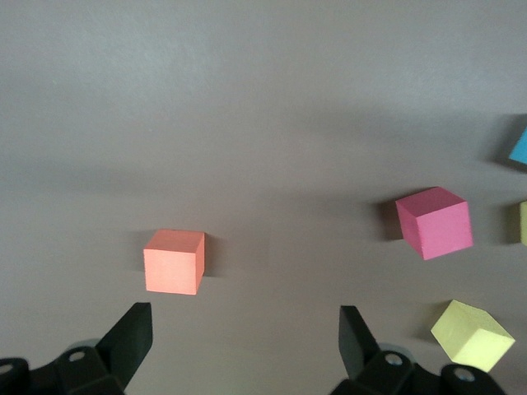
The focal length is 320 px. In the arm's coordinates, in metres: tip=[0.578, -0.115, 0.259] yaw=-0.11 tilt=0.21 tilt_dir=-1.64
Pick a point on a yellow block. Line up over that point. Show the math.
Yellow block: at (469, 335)
Going straight down, the gripper lands at: (256, 189)
Offset right in the picture ≈ 0.286 m
Offset up in the picture ≈ -0.198 m
Picture right, in the arm's axes = (cos(yaw), sin(yaw)) = (cos(-0.11), sin(-0.11)) = (0.994, -0.110)
Picture up, in the arm's axes = (-sin(yaw), cos(yaw)) = (0.110, 0.994)
Move = offset right * picture right + offset up * picture up = 0.286 * (0.994, -0.110) + (-0.198) * (0.110, 0.994) = (0.263, -0.228) m
New position = tip + move = (0.578, -0.115) + (0.263, -0.228) = (0.841, -0.343) m
Length of the move = sqrt(0.263^2 + (-0.228)^2) = 0.348 m
Already lined up (within 0.02 m)? 0.348 >= 0.02, so no
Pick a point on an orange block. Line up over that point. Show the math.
Orange block: at (174, 253)
Going straight down, the gripper lands at: (256, 189)
Offset right in the picture ≈ -0.097 m
Offset up in the picture ≈ -0.061 m
Picture right, in the arm's axes = (cos(yaw), sin(yaw)) = (cos(-0.11), sin(-0.11)) = (0.994, -0.110)
Picture up, in the arm's axes = (-sin(yaw), cos(yaw)) = (0.110, 0.994)
Move = offset right * picture right + offset up * picture up = -0.097 * (0.994, -0.110) + (-0.061) * (0.110, 0.994) = (-0.103, -0.050) m
New position = tip + move = (0.578, -0.115) + (-0.103, -0.050) = (0.475, -0.165) m
Length of the move = sqrt((-0.103)^2 + (-0.050)^2) = 0.114 m
Already lined up (within 0.02 m)? 0.114 >= 0.02, so no
